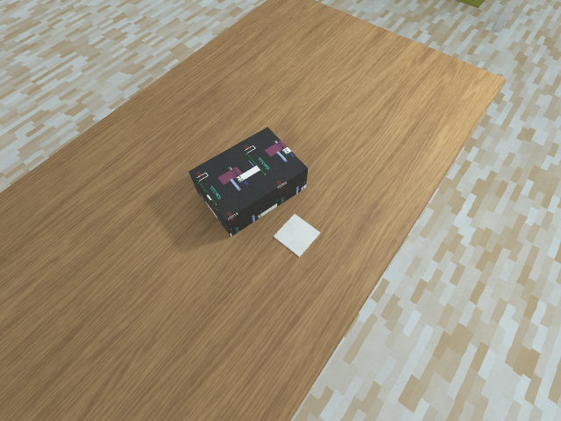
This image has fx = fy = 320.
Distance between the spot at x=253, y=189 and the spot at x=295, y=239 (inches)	4
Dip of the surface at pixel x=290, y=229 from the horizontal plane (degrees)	0
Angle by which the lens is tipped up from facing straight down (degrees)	29
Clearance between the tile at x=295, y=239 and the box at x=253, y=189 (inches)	1
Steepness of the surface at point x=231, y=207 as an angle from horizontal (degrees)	0
